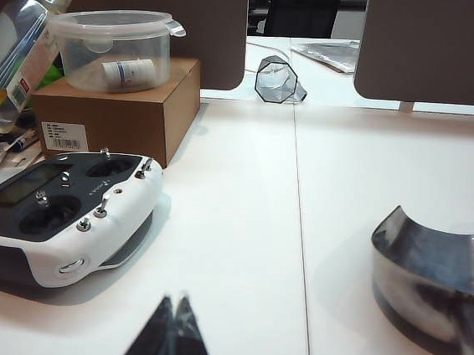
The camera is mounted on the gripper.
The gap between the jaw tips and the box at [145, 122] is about 39 centimetres.
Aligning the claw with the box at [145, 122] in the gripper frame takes 8 centimetres to the left and 10 centimetres down.
